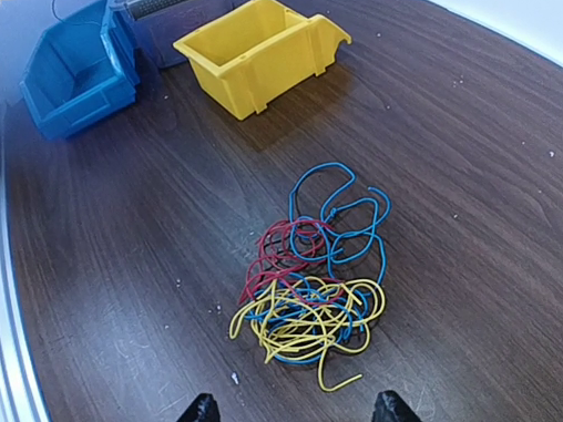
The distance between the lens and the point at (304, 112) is 40.7 cm.
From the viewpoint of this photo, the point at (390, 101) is 38.9 cm away.
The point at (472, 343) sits 23.8 cm from the camera.
